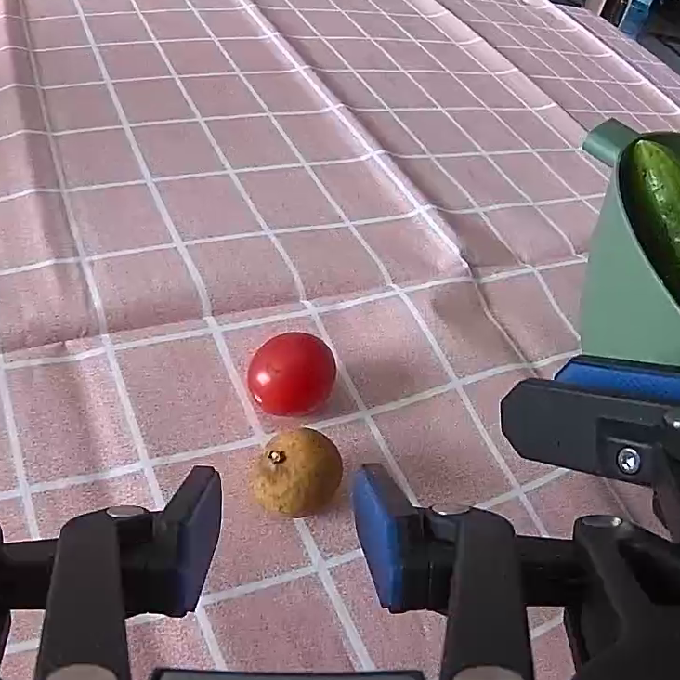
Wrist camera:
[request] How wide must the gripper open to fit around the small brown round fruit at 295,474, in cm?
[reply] 2.5 cm
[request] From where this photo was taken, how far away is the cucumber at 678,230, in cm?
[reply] 24.0 cm
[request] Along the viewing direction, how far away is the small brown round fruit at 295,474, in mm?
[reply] 195 mm
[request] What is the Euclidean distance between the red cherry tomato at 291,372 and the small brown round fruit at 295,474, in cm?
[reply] 3.8 cm
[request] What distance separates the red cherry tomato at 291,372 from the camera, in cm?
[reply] 22.2 cm
